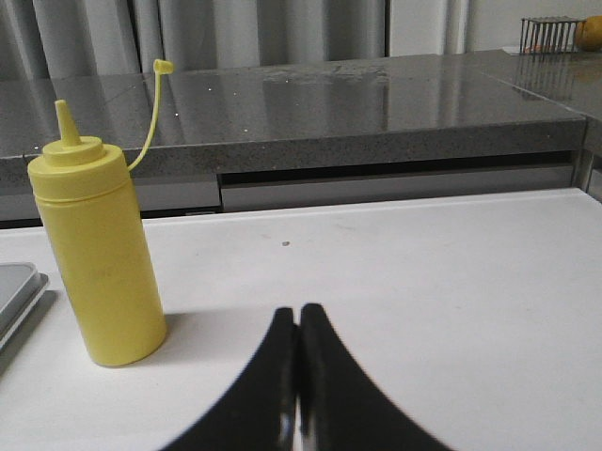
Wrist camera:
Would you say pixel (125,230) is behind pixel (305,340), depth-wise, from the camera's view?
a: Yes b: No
a
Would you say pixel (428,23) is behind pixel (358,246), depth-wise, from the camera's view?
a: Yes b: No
a
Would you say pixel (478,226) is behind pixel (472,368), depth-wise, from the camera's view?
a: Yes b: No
a
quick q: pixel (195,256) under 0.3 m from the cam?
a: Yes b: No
b
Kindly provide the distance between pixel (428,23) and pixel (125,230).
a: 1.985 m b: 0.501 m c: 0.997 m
c
